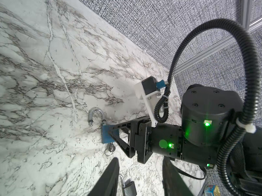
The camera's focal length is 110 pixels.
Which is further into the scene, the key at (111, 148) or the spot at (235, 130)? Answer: key at (111, 148)
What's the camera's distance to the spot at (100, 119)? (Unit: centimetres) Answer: 28.3
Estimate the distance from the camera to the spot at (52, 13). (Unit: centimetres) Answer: 29.8
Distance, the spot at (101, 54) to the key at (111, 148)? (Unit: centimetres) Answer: 26.8
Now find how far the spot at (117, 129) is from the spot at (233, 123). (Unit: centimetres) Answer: 20.5
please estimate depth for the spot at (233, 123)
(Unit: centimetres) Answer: 11.6
